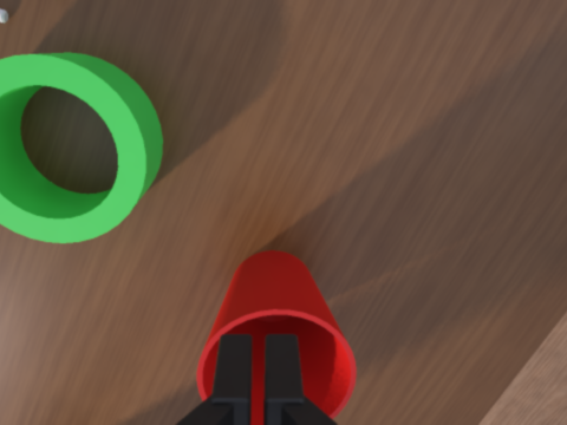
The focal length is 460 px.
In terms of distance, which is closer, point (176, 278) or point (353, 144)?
point (353, 144)

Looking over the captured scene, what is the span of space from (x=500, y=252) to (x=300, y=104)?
0.610 feet

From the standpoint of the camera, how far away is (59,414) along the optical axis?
375 mm

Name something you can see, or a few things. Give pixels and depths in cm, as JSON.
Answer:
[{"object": "cup", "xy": [282, 294], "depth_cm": 25.5}]

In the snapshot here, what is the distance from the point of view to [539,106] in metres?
0.31

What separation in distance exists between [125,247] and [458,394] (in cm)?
29.7

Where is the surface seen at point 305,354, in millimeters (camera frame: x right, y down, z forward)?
(15, 96, 310)

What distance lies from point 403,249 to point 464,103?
110mm

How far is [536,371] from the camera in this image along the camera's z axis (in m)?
1.56

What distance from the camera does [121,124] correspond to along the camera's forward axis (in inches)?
9.84

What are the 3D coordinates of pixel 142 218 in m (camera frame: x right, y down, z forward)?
(-0.099, 0.005, 0.320)

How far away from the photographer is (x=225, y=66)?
0.29 meters

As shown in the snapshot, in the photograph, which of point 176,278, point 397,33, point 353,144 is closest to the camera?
point 397,33

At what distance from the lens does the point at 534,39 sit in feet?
0.96

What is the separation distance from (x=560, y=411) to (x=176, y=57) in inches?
73.94

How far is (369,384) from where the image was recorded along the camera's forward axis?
1.246ft

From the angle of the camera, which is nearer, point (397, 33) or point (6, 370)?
point (397, 33)

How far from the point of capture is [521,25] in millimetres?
289
